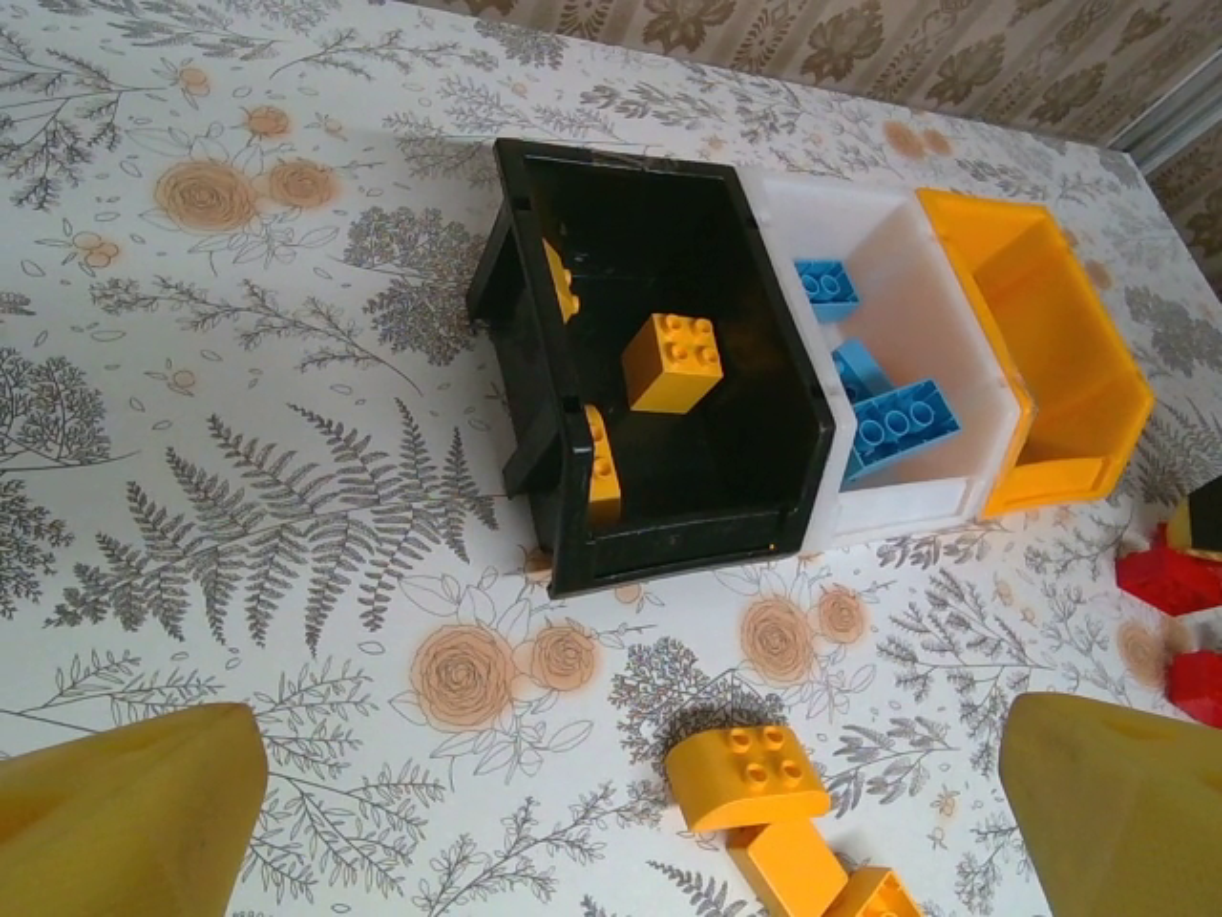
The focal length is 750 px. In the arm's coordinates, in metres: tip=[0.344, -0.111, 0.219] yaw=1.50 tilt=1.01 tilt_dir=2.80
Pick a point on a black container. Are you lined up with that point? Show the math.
Black container: pixel (652, 234)
Going straight down, the gripper lands at: (403, 820)
Gap right in the picture ≈ 0.080 m
Gap up in the picture ≈ 0.261 m
Picture right, in the arm's axes = (cos(yaw), sin(yaw)) = (cos(1.50), sin(1.50)) = (0.071, 0.997)
Picture up, in the arm's axes = (-sin(yaw), cos(yaw)) = (-0.997, 0.071)
Move = gap right × picture right + gap up × picture up = 0.080 × (0.071, 0.997) + 0.261 × (-0.997, 0.071) = (-0.255, 0.098) m
Goal = tip + move = (0.344, -0.111) + (-0.255, 0.098) = (0.089, -0.013) m
Distance to move = √((-0.255)² + 0.098²) = 0.273 m
Lined up (within 0.02 m)? 0.273 ≥ 0.02, so no
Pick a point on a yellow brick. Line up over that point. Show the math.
Yellow brick: pixel (673, 362)
Going straight down, the gripper lands at: (403, 820)
Gap right in the picture ≈ 0.089 m
Gap up in the picture ≈ 0.188 m
Picture right, in the arm's axes = (cos(yaw), sin(yaw)) = (cos(1.50), sin(1.50)) = (0.071, 0.997)
Picture up, in the arm's axes = (-sin(yaw), cos(yaw)) = (-0.997, 0.071)
Move = gap right × picture right + gap up × picture up = 0.089 × (0.071, 0.997) + 0.188 × (-0.997, 0.071) = (-0.181, 0.102) m
Goal = tip + move = (0.344, -0.111) + (-0.181, 0.102) = (0.163, -0.009) m
Distance to move = √((-0.181)² + 0.102²) = 0.208 m
Already lined up (within 0.02 m)? 0.208 ≥ 0.02, so no
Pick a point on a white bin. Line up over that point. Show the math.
White bin: pixel (913, 319)
Going straight down, the gripper lands at: (403, 820)
Gap right in the picture ≈ 0.232 m
Gap up in the picture ≈ 0.247 m
Picture right, in the arm's axes = (cos(yaw), sin(yaw)) = (cos(1.50), sin(1.50)) = (0.071, 0.997)
Picture up, in the arm's axes = (-sin(yaw), cos(yaw)) = (-0.997, 0.071)
Move = gap right × picture right + gap up × picture up = 0.232 × (0.071, 0.997) + 0.247 × (-0.997, 0.071) = (-0.230, 0.249) m
Goal = tip + move = (0.344, -0.111) + (-0.230, 0.249) = (0.114, 0.138) m
Distance to move = √((-0.230)² + 0.249²) = 0.339 m
Already lined up (within 0.02 m)? 0.339 ≥ 0.02, so no
